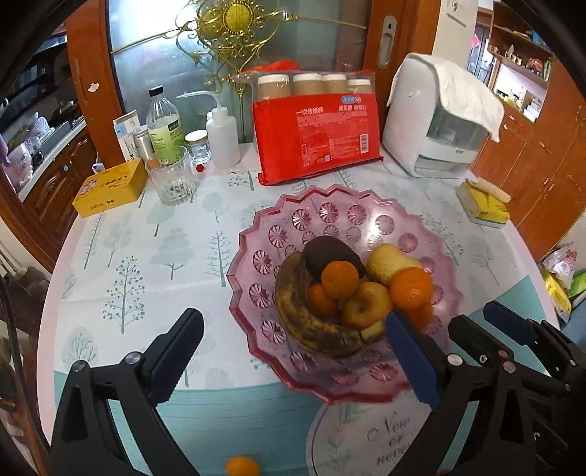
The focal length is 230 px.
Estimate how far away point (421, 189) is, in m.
0.438
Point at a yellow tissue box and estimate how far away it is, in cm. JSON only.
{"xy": [483, 205], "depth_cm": 36.1}
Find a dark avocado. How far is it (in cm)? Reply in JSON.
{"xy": [329, 253], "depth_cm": 26.1}
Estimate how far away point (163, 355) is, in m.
0.070
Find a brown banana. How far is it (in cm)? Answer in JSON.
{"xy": [304, 322], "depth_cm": 20.9}
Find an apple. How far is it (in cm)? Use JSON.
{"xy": [366, 306], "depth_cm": 21.6}
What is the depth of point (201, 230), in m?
0.342
